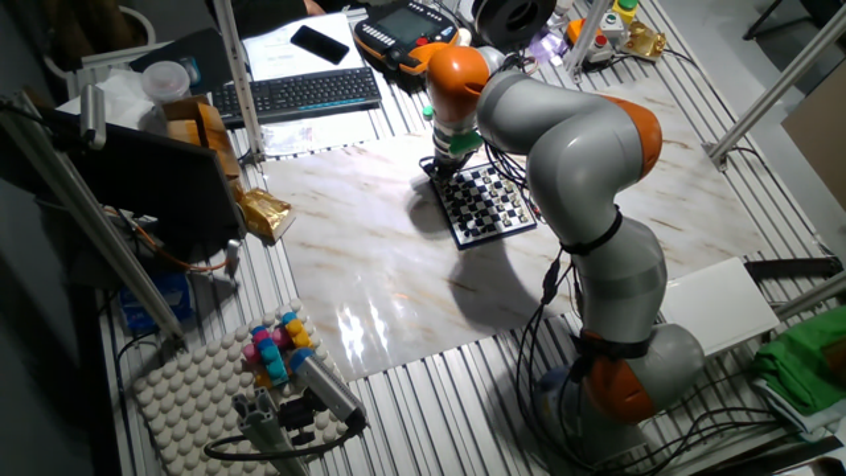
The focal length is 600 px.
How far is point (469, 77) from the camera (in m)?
1.129
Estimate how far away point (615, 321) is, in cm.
92.8
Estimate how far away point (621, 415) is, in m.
0.951
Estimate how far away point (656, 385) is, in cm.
94.0
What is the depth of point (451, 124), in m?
1.249
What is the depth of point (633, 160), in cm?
85.6
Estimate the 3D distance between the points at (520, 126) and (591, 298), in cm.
30.0
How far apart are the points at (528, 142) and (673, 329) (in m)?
0.402
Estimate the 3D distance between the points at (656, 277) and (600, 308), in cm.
9.6
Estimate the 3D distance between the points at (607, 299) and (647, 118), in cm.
27.8
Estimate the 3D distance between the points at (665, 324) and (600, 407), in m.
0.191
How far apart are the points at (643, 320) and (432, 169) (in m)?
0.671
